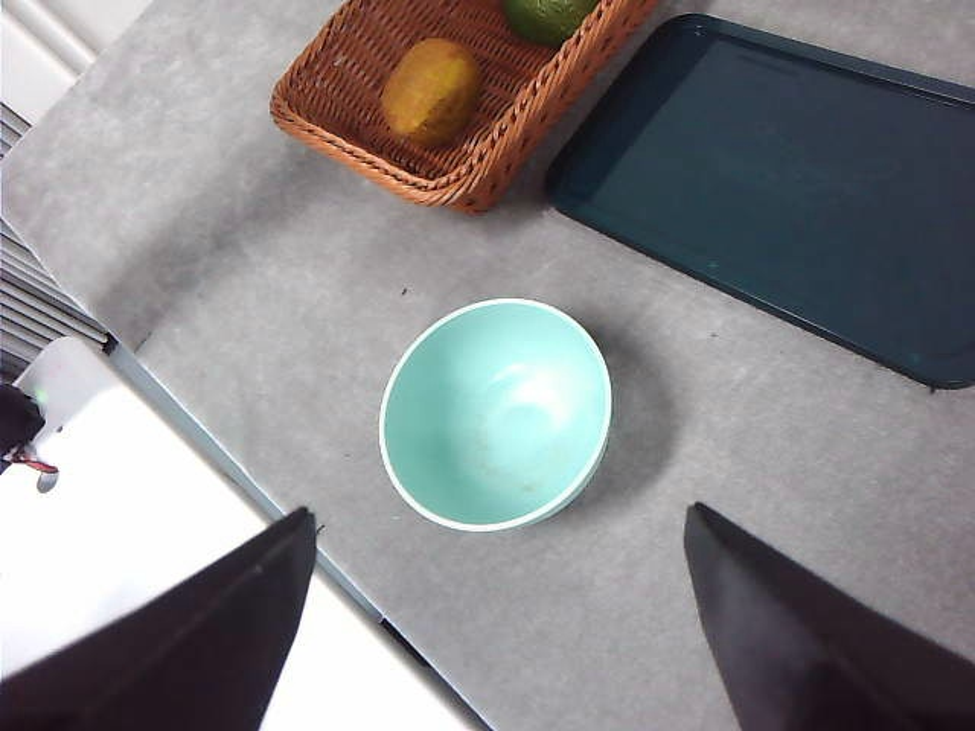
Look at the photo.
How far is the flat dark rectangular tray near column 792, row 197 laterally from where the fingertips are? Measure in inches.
6.4 inches to the right
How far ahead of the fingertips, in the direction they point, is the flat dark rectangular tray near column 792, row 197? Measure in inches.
About 11.3 inches
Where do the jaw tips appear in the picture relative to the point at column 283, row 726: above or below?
Above
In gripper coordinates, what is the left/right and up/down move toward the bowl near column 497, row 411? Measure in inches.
0.1 inches to the left, 3.7 inches down
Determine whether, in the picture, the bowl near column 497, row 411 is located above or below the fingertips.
Above
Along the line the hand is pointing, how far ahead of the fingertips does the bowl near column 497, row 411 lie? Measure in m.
About 0.250 metres
